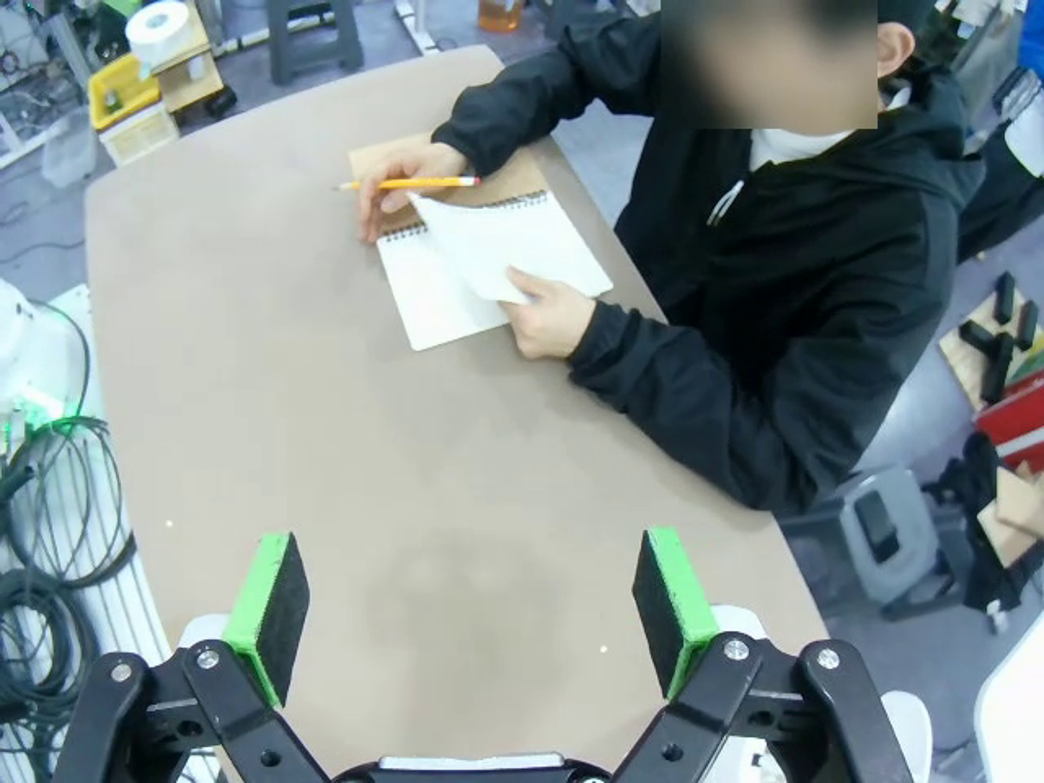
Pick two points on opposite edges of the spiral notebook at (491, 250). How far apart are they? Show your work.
Physical span ≈ 21.1 cm
Opposite edges: (390, 283), (572, 225)
Span in pixels = sqrt((572 - 390)^2 + (283 - 225)^2) = 191 px
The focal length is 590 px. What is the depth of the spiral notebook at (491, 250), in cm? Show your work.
Distance = focal length * physical span / span in pixels = 590 * 21.1 / 191 = 65.2 cm
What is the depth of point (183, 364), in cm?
54.3
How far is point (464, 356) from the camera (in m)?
0.579
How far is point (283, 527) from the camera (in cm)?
50.6
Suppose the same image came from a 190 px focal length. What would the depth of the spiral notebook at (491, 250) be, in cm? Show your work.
Distance = focal length * physical span / span in pixels = 190 * 21.1 / 191 = 21.0 cm
